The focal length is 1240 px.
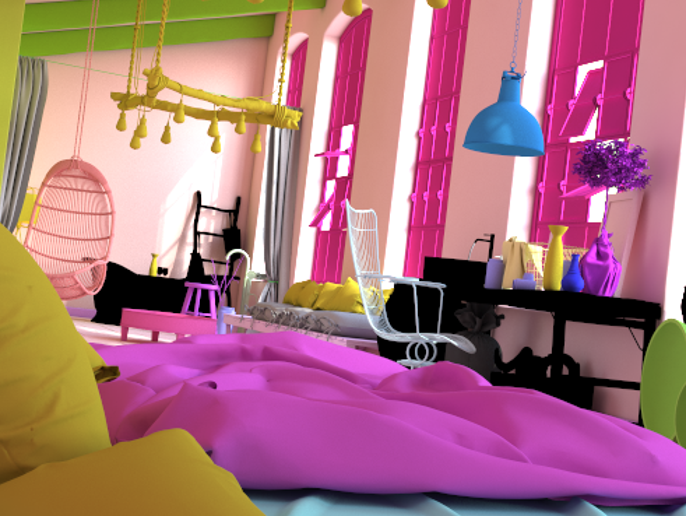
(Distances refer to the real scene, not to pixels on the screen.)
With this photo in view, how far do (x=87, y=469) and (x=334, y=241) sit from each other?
37.4ft

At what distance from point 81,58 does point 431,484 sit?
1341 centimetres

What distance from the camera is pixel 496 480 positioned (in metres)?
2.59

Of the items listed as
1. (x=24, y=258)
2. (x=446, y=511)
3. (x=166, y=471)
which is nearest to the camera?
(x=166, y=471)

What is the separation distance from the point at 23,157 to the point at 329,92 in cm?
343

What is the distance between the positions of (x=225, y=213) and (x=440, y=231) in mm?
5544

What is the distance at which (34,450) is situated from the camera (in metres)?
2.10

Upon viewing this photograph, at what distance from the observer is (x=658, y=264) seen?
7.32m

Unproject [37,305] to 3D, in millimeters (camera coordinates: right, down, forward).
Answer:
(-545, 85, 2198)

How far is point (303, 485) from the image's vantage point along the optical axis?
2.43 metres

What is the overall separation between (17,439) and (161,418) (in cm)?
38

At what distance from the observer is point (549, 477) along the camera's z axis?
2653mm

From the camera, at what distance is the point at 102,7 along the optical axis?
42.8 ft

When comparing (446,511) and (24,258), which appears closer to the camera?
(24,258)

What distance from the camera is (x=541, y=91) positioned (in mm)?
9262

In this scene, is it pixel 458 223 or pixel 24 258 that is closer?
pixel 24 258

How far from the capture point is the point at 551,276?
7.27 m

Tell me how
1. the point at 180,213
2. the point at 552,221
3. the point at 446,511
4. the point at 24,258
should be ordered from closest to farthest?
the point at 24,258 → the point at 446,511 → the point at 552,221 → the point at 180,213

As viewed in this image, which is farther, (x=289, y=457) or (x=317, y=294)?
(x=317, y=294)

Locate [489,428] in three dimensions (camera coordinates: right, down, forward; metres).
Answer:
(0.34, 0.39, 2.88)

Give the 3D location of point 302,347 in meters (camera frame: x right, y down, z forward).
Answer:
(-0.13, 0.28, 3.92)

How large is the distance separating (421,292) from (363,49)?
5.05 metres

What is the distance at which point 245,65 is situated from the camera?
52.1ft
